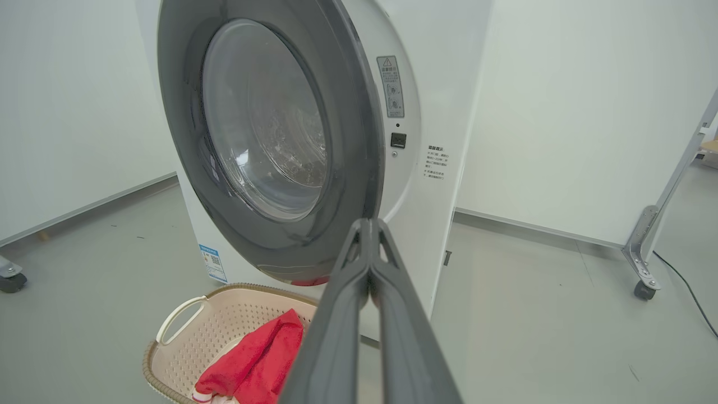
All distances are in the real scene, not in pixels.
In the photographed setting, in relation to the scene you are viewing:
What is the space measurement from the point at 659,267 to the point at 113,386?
1.52 m

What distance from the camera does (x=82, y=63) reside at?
817 millimetres

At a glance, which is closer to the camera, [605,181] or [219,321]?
[219,321]

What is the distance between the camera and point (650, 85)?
641mm

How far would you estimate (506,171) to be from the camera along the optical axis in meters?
0.89

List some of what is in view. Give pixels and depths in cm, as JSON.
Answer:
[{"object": "door", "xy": [353, 140], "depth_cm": 27.7}]

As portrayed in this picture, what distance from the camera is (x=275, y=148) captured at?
0.51m

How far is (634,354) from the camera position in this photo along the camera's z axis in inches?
23.09

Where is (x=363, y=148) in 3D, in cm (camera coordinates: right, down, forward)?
(0.6, -5.1, 27.0)

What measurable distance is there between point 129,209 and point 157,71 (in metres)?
0.84

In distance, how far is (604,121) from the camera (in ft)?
2.35

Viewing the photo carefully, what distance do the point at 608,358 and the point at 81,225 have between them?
160.0 cm

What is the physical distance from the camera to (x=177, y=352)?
448mm

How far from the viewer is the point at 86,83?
839mm

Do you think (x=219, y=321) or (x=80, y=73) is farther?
(x=80, y=73)

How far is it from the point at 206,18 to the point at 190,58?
0.255 ft

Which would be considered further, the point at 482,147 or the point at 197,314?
the point at 482,147

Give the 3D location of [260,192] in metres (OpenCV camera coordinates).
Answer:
(-0.181, -0.018, 0.519)
